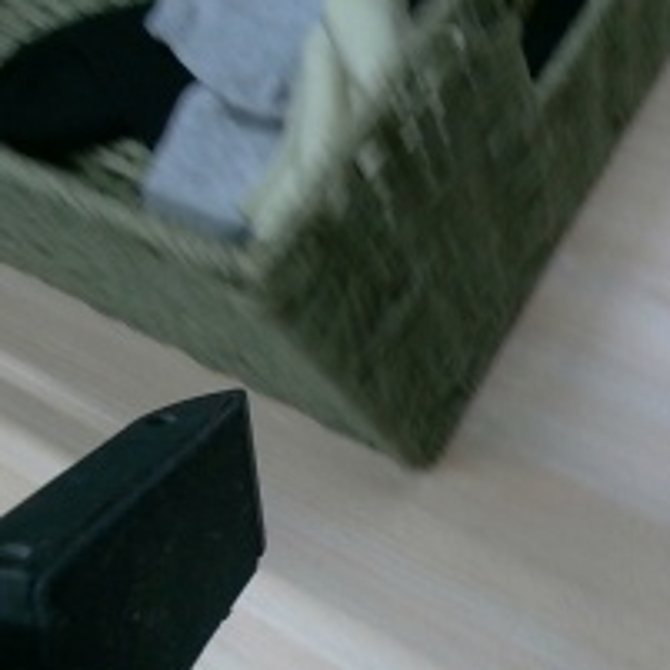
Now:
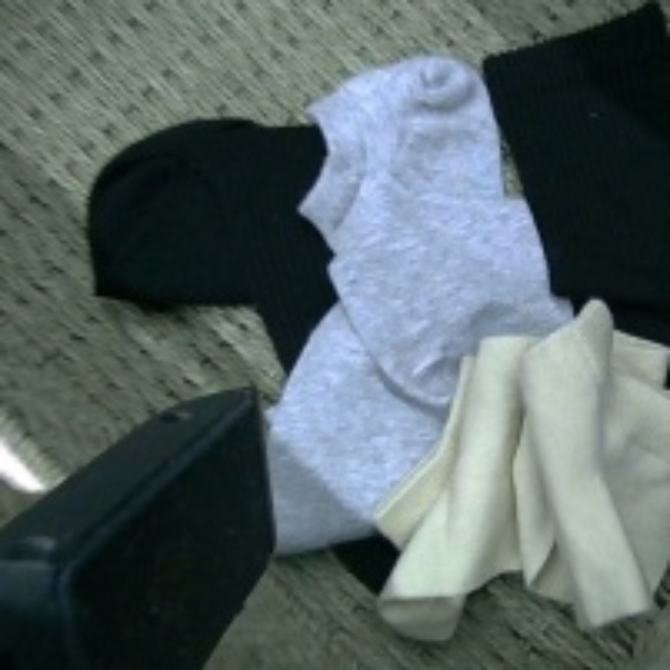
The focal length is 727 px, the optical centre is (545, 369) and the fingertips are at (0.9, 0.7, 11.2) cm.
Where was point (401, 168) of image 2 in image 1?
out of view
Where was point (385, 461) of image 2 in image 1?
[246, 176]
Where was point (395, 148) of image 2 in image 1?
out of view
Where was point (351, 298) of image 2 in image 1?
[198, 64]
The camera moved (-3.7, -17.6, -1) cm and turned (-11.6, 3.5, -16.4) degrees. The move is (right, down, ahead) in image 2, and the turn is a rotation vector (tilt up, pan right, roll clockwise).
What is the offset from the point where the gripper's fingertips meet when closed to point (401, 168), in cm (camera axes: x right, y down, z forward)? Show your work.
Same point in image 1: out of view, so can't triangulate
Depth ~ 26.2 cm
Right of the camera = (x - centre x) * depth / focal length = (401 - 545) * 26.2 / 727 = -5.2 cm
Down from the camera = (y - centre y) * depth / focal length = (168 - 369) * 26.2 / 727 = -7.2 cm
Offset = (right, down, depth) - fingertips = (-5.2, -7.2, 26.2) - (0.9, 0.7, 11.2) = (-6.1, -7.9, 15.0) cm
If I closed now, would that point be between the fingertips? no
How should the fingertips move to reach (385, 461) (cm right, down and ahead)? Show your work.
Same point in image 1: (246, 176)
Lens distortion: small
With the camera's turn undone = (246, 176) rotated by (11.6, -3.5, 16.4) degrees = (260, -95)
Shift in y = -95 - 461 = -556 px
Pixels from centre = -95 - 369 = -464 px
Depth = (focal length * move down - pixels from centre * move ahead) / shift = (727 * (-17.6) - (-464) * (-1)) / (-556) = (-12795.2 - 464) / (-556) = -13259.2 / (-556) = 23.8 cm
Right of the camera = (x - centre x) * depth / focal length = (385 - 545) * 23.8 / 727 = -5.2 cm
Down from the camera = (y - centre y) * depth / focal length = (461 - 369) * 23.8 / 727 = 3.0 cm
Offset = (right, down, depth) - fingertips = (-5.2, 3.0, 23.8) - (0.9, 0.7, 11.2) = (-6.1, 2.3, 12.6) cm
If I closed now, would that point be between the fingertips? no
